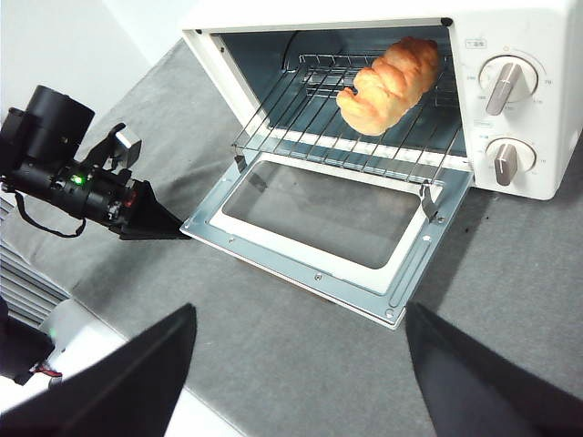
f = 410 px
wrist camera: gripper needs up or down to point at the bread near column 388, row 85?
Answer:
Up.
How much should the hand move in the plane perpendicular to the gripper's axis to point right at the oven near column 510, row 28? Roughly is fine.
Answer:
Right by 12cm; up by 9cm.
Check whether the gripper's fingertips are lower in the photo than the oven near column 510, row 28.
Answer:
Yes.
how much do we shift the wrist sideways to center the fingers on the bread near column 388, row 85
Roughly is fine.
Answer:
Right by 8cm.
